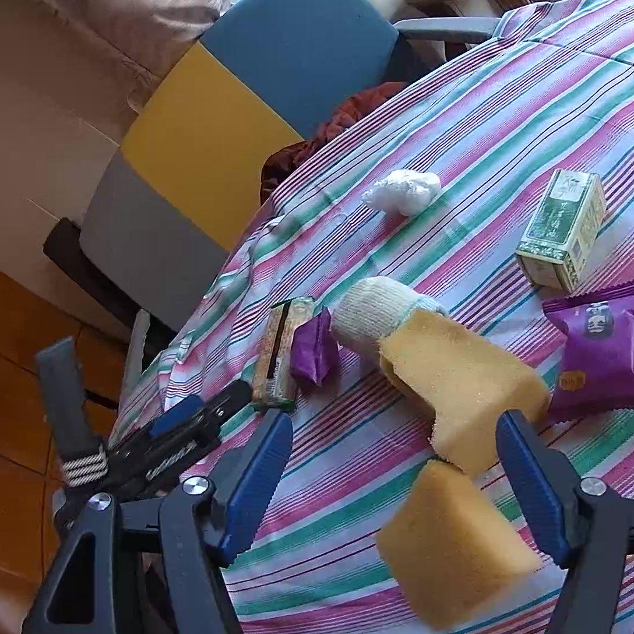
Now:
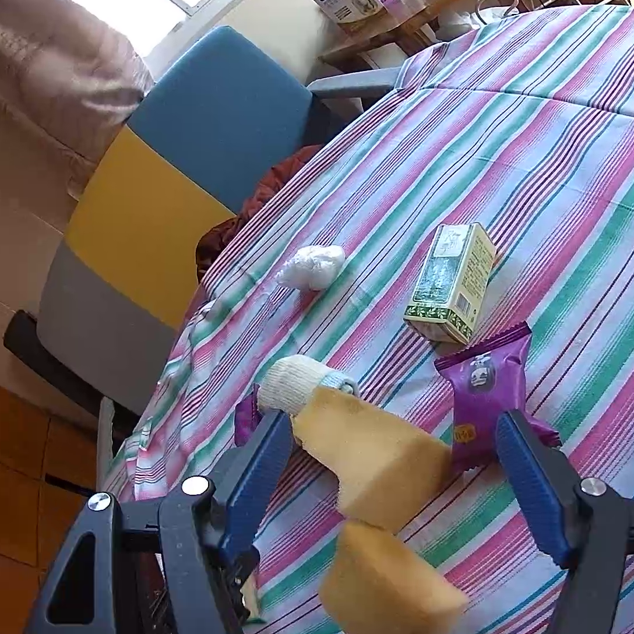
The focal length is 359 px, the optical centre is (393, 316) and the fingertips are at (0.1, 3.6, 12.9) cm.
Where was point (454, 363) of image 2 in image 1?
[566, 307]
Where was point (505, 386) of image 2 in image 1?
[624, 337]
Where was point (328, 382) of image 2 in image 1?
[423, 306]
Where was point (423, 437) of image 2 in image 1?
[533, 377]
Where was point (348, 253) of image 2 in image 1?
[444, 183]
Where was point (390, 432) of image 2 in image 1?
[500, 366]
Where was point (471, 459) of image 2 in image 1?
[567, 410]
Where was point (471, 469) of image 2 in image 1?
[562, 423]
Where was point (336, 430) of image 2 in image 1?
[436, 357]
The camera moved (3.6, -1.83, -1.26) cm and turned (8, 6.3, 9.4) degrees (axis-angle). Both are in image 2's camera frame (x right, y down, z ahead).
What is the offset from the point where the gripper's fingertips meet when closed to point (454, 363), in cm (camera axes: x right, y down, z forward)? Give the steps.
Match in image 1: (566, 307)
Lens distortion: too large to triangulate
Depth by eye ≈ 18.3 cm
Right of the camera = (x - centre x) * depth / focal length = (454 - 393) * 18.3 / 359 = 3.1 cm
Down from the camera = (y - centre y) * depth / focal length = (363 - 316) * 18.3 / 359 = 2.4 cm
Offset = (right, down, depth) - fingertips = (3.1, 2.4, 18.3) - (0.1, 3.6, 12.9) = (3.0, -1.2, 5.4) cm
Between the fingers? no
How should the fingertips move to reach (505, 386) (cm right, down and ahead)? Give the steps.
Match in image 1: (624, 337)
Lens distortion: too large to triangulate
Depth by eye ≈ 15.3 cm
Right of the camera ≈ 5.0 cm
Down from the camera ≈ 3.2 cm
Offset = (right, down, depth) - fingertips = (5.0, 3.2, 15.3) - (0.1, 3.6, 12.9) = (4.9, -0.4, 2.4) cm
Between the fingers? no
